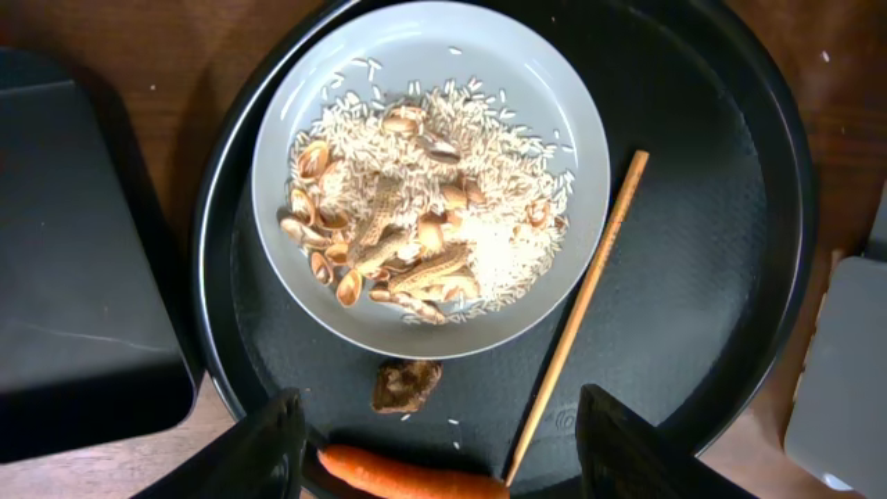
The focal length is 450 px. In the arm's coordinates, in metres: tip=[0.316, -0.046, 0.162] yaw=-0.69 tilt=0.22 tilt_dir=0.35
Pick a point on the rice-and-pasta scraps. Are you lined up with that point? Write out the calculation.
Rice-and-pasta scraps: pixel (416, 222)
Where the gripper would land: (411, 244)
Offset right in the picture: about 0.002 m
Offset up in the picture: about 0.011 m
Picture right, in the arm's axes = (cos(yaw), sin(yaw)) = (cos(-0.69), sin(-0.69)) = (0.771, -0.637)
Picture up, in the arm's axes = (-sin(yaw), cos(yaw)) = (0.637, 0.771)
Move = offset right * picture right + offset up * picture up = 0.002 * (0.771, -0.637) + 0.011 * (0.637, 0.771) = (0.009, 0.007) m
Goal = tip + move = (0.316, -0.046) + (0.009, 0.007) = (0.325, -0.039) m
Distance to move = sqrt(0.009^2 + 0.007^2) = 0.011 m
Lined up (within 0.02 m)? 0.011 < 0.02, so yes
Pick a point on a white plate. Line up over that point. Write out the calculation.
White plate: pixel (561, 111)
Where the gripper would land: (411, 244)
Offset right in the picture: about 0.082 m
Offset up in the picture: about 0.067 m
Picture right, in the arm's axes = (cos(yaw), sin(yaw)) = (cos(-0.69), sin(-0.69)) = (0.771, -0.637)
Picture up, in the arm's axes = (-sin(yaw), cos(yaw)) = (0.637, 0.771)
Move = offset right * picture right + offset up * picture up = 0.082 * (0.771, -0.637) + 0.067 * (0.637, 0.771) = (0.106, -0.001) m
Goal = tip + move = (0.316, -0.046) + (0.106, -0.001) = (0.422, -0.047) m
Distance to move = sqrt(0.106^2 + (-0.001)^2) = 0.106 m
Lined up before moving (within 0.02 m)? 0.106 >= 0.02, so no
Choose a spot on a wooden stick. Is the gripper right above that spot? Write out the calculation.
Wooden stick: pixel (582, 305)
Where the gripper would land: (411, 244)
Offset right in the picture: about 0.106 m
Offset up in the picture: about -0.047 m
Picture right, in the arm's axes = (cos(yaw), sin(yaw)) = (cos(-0.69), sin(-0.69)) = (0.771, -0.637)
Picture up, in the arm's axes = (-sin(yaw), cos(yaw)) = (0.637, 0.771)
Move = offset right * picture right + offset up * picture up = 0.106 * (0.771, -0.637) + (-0.047) * (0.637, 0.771) = (0.052, -0.104) m
Goal = tip + move = (0.316, -0.046) + (0.052, -0.104) = (0.368, -0.150) m
Distance to move = sqrt(0.052^2 + (-0.104)^2) = 0.116 m
Lined up (within 0.02 m)? 0.116 >= 0.02, so no
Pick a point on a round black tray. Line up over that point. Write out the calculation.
Round black tray: pixel (693, 208)
Where the gripper would land: (411, 244)
Offset right in the picture: about 0.174 m
Offset up in the picture: about 0.012 m
Picture right, in the arm's axes = (cos(yaw), sin(yaw)) = (cos(-0.69), sin(-0.69)) = (0.771, -0.637)
Picture up, in the arm's axes = (-sin(yaw), cos(yaw)) = (0.637, 0.771)
Move = offset right * picture right + offset up * picture up = 0.174 * (0.771, -0.637) + 0.012 * (0.637, 0.771) = (0.142, -0.102) m
Goal = tip + move = (0.316, -0.046) + (0.142, -0.102) = (0.458, -0.148) m
Distance to move = sqrt(0.142^2 + (-0.102)^2) = 0.175 m
Lined up before moving (within 0.02 m)? 0.175 >= 0.02, so no
